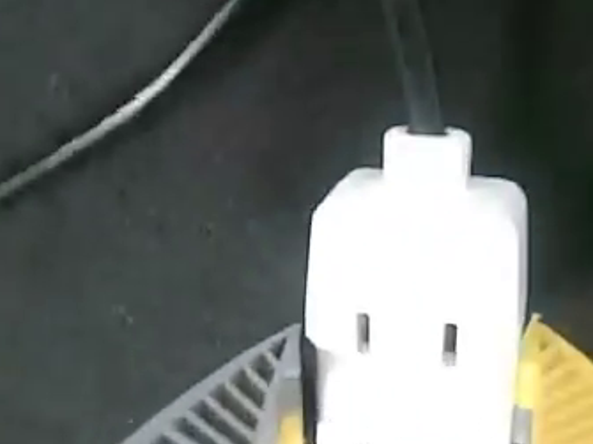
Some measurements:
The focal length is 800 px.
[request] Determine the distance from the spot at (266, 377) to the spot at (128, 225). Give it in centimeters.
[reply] Approximately 4.4 centimeters.
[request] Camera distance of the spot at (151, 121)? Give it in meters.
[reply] Maybe 0.138 meters.
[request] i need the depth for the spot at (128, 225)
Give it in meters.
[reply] I'd say 0.143 meters.
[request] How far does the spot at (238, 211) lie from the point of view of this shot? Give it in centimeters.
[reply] Close to 13.9 centimeters.
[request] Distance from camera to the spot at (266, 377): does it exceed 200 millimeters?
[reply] no
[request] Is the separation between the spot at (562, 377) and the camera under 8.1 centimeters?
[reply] no
